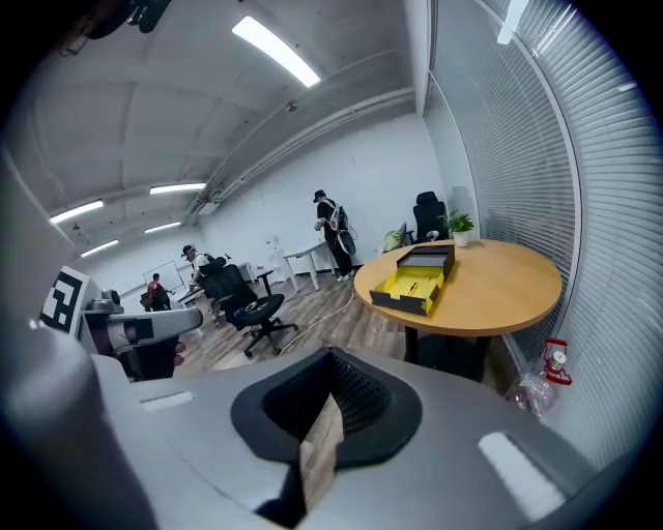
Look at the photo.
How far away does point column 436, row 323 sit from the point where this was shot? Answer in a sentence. The estimated depth of point column 436, row 323 from the camera is 0.35 meters.
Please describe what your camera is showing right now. It shows an office with a wooden floor, where a round table holds an open box and a plant, with office chairs and a few people in the background.
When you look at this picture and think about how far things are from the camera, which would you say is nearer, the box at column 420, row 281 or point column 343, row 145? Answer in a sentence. Of the box at column 420, row 281 and point column 343, row 145, the camera is closer to the box at column 420, row 281.
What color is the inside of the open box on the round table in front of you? The inside of the box is bright yellow.
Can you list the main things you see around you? Round table, open box, potted plant, office chairs, people, ceiling lights, blinds.
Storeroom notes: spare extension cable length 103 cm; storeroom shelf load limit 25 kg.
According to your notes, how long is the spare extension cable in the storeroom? The spare extension cable is 103 cm long.
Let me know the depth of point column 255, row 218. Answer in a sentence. The camera is separated from point column 255, row 218 by 4.01 meters.
